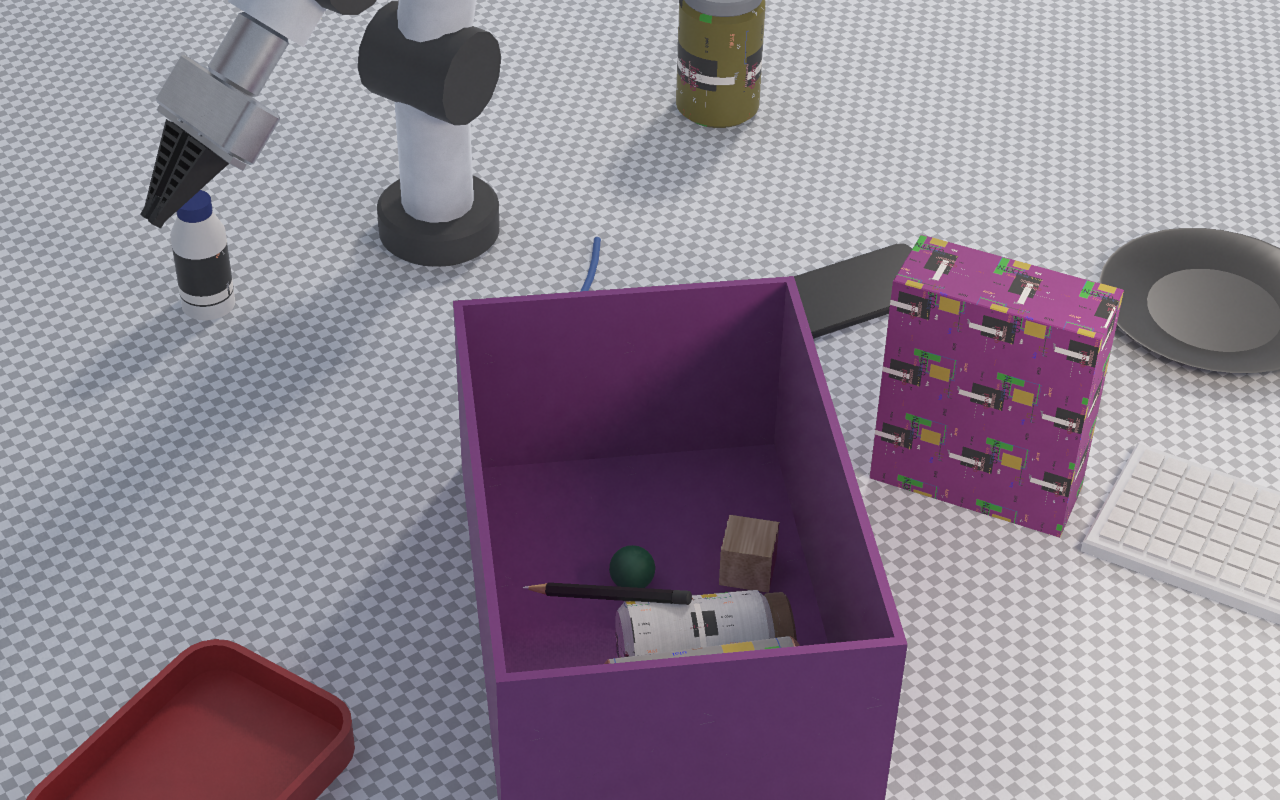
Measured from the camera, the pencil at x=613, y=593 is five feet away.
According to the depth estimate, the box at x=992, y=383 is five feet from the camera.
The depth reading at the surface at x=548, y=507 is five feet.
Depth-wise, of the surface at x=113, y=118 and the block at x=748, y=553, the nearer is the block at x=748, y=553.
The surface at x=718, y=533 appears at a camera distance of five feet.
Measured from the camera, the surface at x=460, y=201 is six feet away.
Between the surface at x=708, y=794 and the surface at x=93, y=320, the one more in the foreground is the surface at x=708, y=794.
